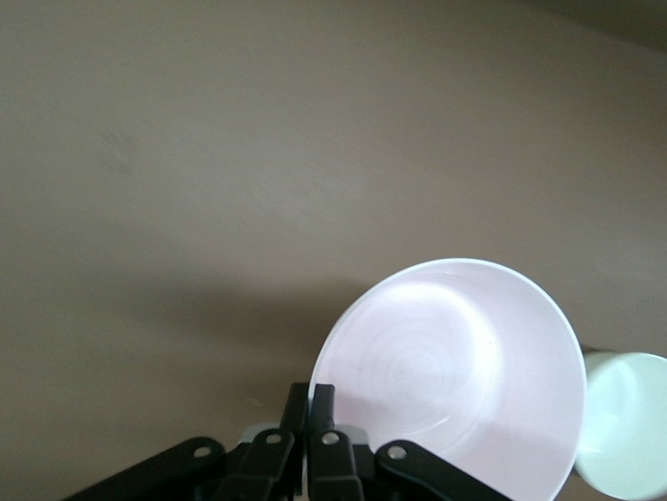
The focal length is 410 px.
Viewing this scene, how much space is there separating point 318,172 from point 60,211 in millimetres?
192

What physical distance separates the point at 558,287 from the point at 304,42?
0.969 feet

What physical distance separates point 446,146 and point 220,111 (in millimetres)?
181

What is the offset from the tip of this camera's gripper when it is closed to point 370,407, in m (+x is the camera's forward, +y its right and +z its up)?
(0.026, 0.026, -0.010)

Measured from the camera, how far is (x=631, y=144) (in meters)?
0.35

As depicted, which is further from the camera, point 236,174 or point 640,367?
point 640,367

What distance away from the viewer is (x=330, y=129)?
317 millimetres

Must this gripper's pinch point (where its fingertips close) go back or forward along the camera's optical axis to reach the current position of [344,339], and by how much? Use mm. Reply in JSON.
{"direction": "forward", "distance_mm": 24}

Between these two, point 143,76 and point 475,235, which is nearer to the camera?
point 143,76

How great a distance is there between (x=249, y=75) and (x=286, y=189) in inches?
3.54

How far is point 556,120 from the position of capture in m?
0.34

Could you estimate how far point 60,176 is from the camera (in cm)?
29.2

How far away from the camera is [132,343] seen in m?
0.31

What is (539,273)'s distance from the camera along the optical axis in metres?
0.35

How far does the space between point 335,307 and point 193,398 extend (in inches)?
5.20

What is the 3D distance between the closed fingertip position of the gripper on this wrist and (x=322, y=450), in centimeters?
5.4

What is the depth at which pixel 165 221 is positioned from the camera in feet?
1.00

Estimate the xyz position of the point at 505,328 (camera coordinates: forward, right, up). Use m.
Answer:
(0.181, 0.076, -0.033)

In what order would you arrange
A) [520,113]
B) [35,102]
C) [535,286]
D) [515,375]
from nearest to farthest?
[535,286] < [515,375] < [35,102] < [520,113]

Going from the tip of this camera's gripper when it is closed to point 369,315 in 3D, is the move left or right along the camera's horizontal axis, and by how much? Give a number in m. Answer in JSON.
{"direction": "right", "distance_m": 0.025}

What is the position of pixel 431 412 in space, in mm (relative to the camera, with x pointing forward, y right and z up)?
(194, 46, -76)

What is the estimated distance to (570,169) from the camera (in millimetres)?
348

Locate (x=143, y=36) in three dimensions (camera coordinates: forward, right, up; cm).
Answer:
(29.4, -14.2, 16.1)

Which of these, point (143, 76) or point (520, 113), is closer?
point (143, 76)

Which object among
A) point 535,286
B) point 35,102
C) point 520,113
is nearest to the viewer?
point 535,286

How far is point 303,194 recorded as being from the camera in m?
0.32

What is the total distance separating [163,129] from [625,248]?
404mm
